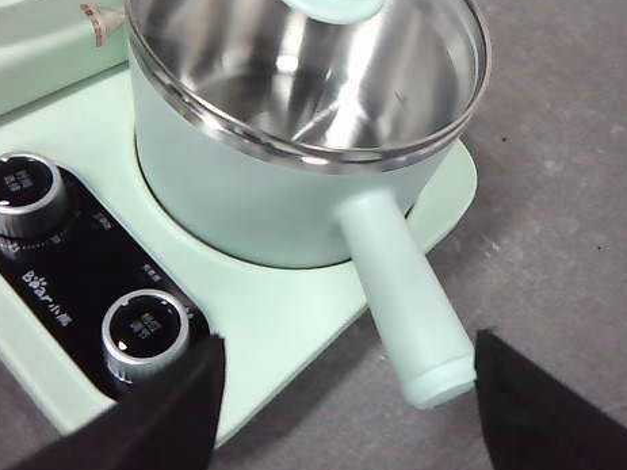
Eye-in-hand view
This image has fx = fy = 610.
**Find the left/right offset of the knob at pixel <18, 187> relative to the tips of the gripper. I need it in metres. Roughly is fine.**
0.14 m to the left, more or less.

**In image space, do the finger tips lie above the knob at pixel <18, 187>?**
No.

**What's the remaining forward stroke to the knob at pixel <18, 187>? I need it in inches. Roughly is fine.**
The knob at pixel <18, 187>: 5 in.

